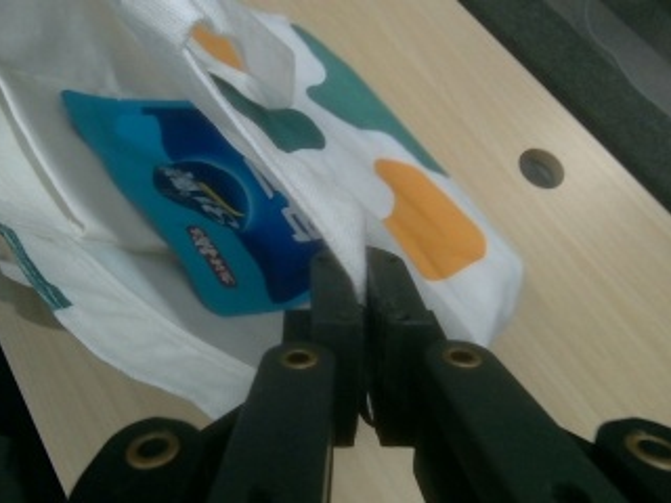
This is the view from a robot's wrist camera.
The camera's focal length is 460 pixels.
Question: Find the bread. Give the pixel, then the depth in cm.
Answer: I don't see any bread in this image.

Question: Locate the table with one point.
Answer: (621, 283)

